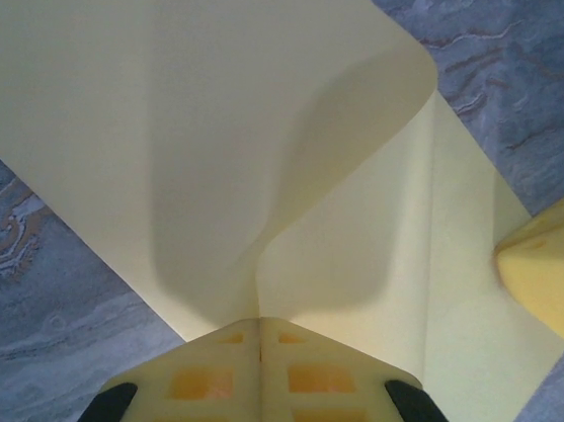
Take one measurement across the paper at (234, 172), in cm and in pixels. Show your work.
True size ≈ 9.9 cm
Opposite edges: (127, 281), (387, 18)
Size in the image = √((387 - 127)² + (281 - 18)²) = 370 px
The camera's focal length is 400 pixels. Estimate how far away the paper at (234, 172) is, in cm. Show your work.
Depth = focal length × true size / size in the image = 400 × 9.9 / 370 = 10.7 cm
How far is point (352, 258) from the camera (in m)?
0.107
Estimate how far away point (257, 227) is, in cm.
10.2
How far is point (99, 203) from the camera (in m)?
0.093
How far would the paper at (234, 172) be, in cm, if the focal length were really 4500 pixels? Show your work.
Depth = focal length × true size / size in the image = 4500 × 9.9 / 370 = 120.4 cm
